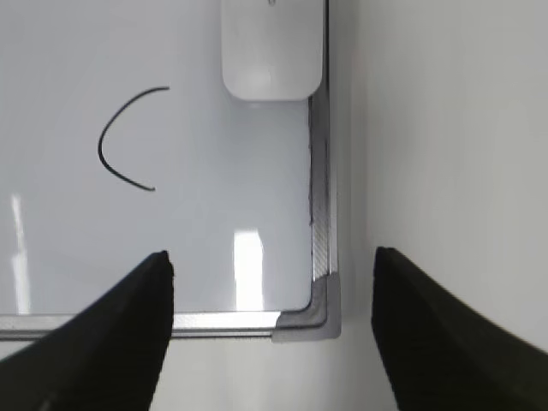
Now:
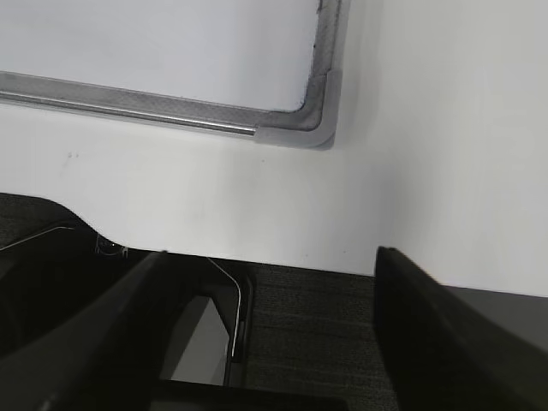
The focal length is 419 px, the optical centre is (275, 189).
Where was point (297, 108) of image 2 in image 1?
[305, 305]
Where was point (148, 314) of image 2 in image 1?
on the gripper
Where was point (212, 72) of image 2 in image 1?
[230, 285]
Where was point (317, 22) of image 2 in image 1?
[311, 233]
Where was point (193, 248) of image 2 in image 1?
out of view
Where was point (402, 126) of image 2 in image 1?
hidden
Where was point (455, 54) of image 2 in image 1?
[433, 234]
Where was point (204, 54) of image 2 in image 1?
[220, 271]
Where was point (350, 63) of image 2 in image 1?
[344, 255]
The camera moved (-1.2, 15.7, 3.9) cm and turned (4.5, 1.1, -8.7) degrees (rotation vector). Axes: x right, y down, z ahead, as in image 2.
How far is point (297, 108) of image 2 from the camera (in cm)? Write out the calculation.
Match in image 1: (305, 305)
Lens distortion: small
Corrected for the turn = (305, 305) rotated by (-4.5, -1.1, 8.7) degrees = (277, 344)
Disparity in y = 344 - 108 = 236 px
Pixels from centre = 344 - 189 = 155 px
Depth = (focal length * move down - pixels from centre * move ahead) / disparity = (419 * 15.7 - 155 * 3.9) / 236 = (6578.3 - 604.5) / 236 = 5973.8 / 236 = 25.3 cm
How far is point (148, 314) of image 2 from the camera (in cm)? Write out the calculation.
Match in image 1: it moves with the camera, so can't triangulate
Estimated depth ≈ 9.8 cm
